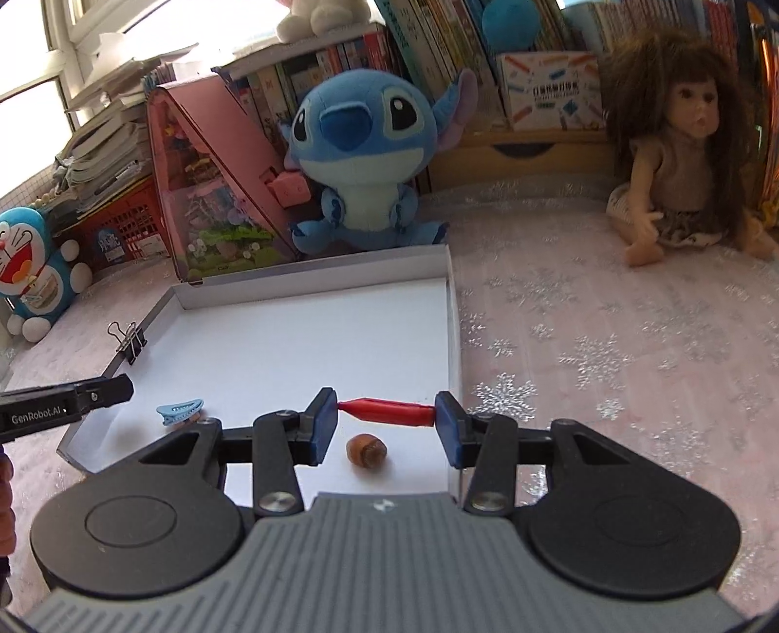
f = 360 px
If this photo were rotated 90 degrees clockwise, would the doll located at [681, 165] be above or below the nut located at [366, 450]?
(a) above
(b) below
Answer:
b
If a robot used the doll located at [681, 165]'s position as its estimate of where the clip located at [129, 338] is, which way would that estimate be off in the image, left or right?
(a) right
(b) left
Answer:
a
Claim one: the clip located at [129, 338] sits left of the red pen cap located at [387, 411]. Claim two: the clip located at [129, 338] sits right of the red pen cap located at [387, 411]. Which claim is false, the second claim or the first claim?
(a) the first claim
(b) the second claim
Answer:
b
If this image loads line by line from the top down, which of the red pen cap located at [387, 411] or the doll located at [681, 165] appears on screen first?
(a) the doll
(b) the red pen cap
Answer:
a
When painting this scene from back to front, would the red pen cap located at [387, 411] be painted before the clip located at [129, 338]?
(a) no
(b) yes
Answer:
a
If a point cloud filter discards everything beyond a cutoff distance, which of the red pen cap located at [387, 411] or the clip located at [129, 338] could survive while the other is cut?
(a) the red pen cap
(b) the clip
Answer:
a
